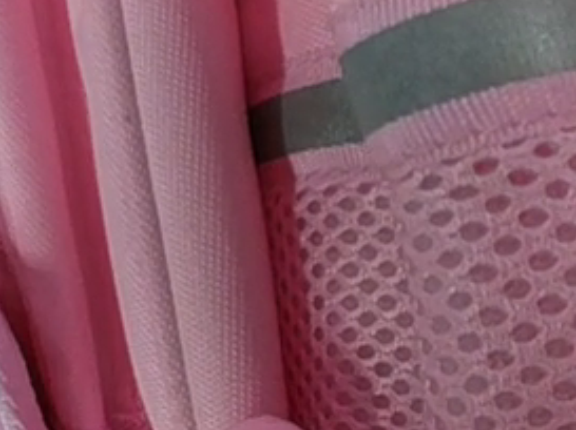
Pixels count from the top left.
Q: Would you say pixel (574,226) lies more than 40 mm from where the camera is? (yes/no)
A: Yes.
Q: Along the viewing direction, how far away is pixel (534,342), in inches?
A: ~2.9 in.
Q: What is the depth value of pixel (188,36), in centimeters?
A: ~9.2 cm.
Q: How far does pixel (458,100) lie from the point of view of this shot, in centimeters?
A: ~7.6 cm.
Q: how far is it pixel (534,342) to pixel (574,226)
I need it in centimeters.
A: ~1.3 cm.
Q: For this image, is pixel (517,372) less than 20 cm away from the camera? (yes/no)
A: Yes.
